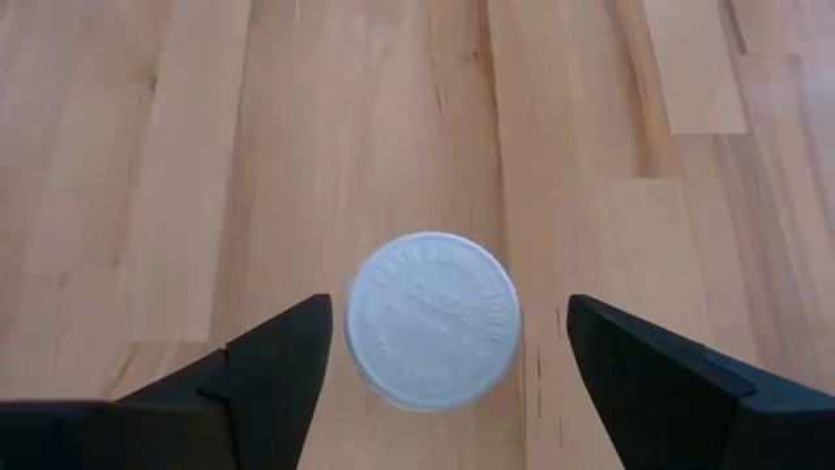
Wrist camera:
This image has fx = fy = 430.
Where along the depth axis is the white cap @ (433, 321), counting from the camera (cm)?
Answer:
10.2
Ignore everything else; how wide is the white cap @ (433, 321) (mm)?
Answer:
42
